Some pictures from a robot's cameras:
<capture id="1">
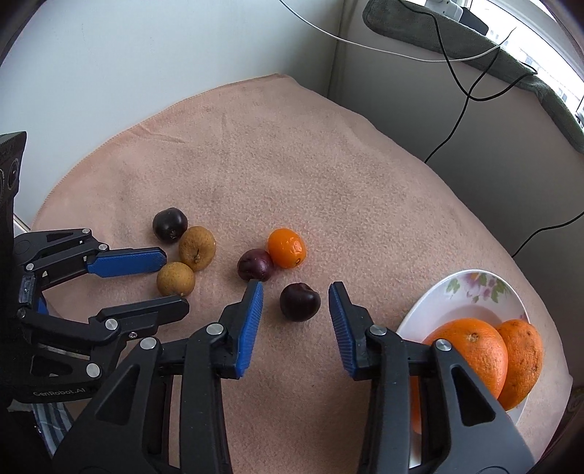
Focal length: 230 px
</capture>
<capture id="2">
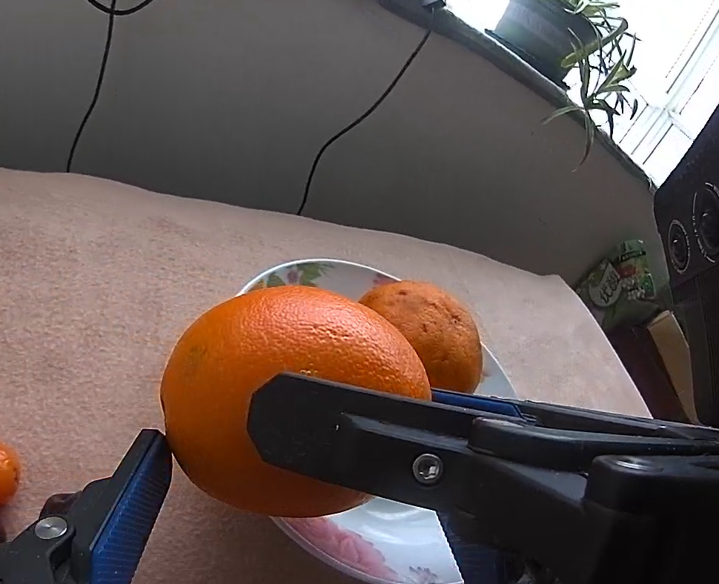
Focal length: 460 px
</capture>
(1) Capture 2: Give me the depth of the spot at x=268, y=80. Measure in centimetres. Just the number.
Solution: 37.3
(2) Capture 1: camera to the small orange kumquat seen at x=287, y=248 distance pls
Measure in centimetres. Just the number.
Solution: 14.3
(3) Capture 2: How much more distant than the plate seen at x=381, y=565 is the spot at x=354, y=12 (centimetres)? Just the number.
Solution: 21.4
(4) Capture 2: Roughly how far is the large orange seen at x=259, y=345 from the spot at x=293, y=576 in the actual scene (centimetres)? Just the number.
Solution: 11.0
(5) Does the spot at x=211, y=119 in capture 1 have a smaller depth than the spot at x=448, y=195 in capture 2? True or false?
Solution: True.
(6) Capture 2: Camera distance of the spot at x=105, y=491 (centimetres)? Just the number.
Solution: 7.5
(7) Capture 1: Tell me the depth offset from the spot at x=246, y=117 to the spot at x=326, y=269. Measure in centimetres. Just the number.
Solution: -8.6
